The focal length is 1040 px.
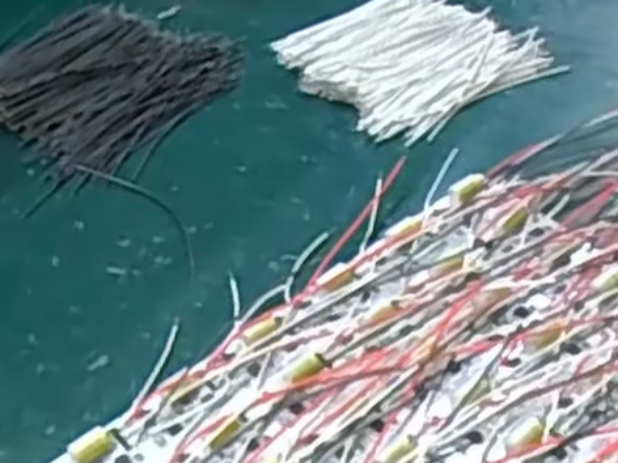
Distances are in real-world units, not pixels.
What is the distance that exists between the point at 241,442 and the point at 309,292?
6.5 cm

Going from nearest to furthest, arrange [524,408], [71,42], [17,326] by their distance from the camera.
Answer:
[524,408], [17,326], [71,42]

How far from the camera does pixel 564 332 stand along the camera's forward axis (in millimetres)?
356

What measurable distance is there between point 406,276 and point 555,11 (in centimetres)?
18.9

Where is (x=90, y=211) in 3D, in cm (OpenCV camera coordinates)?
(-8.7, -0.8, 41.3)

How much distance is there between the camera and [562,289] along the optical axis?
14.50 inches

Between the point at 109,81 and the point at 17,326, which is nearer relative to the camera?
the point at 17,326

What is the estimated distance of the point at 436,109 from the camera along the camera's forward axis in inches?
17.55

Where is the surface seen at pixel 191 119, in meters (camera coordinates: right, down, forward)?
(-0.051, -0.048, 0.449)

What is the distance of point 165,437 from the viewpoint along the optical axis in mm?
339

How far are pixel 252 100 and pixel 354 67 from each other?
0.047 meters

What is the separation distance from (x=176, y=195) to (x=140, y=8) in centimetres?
13.0

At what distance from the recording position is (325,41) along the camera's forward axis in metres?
0.476

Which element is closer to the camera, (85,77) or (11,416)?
(11,416)

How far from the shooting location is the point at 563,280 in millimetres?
371

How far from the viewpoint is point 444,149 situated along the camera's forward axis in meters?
0.430

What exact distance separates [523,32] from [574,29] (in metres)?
0.027

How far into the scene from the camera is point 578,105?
0.446 metres

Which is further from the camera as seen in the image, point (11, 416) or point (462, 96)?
point (462, 96)

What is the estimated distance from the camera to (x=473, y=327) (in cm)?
36.2

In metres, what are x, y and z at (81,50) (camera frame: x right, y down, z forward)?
(-0.104, -0.083, 0.471)

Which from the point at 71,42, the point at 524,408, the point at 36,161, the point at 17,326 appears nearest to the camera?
the point at 524,408
